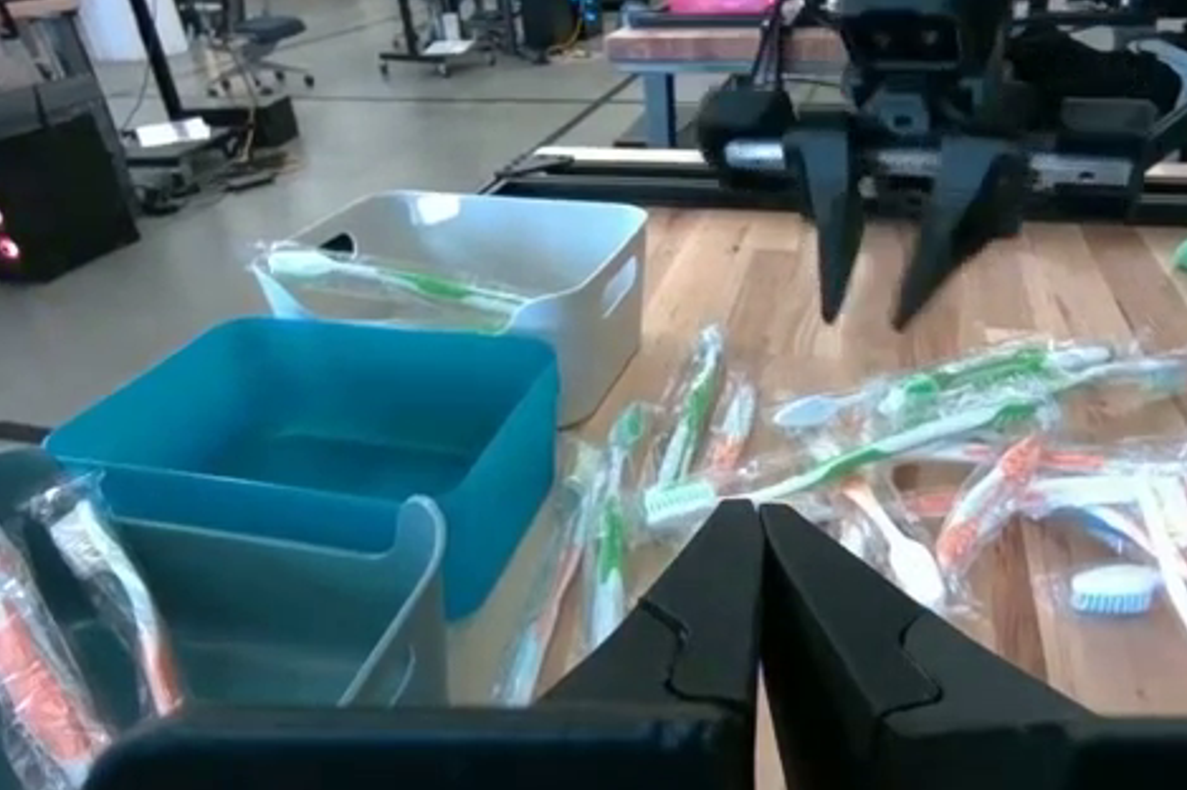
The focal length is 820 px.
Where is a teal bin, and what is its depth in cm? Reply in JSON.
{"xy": [310, 419], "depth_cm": 44.3}
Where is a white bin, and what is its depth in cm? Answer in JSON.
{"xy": [558, 249], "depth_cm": 52.5}
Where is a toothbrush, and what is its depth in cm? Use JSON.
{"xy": [912, 565], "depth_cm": 29.8}
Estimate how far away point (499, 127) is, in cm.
440.3
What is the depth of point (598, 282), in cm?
42.3
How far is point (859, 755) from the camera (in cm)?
6.4
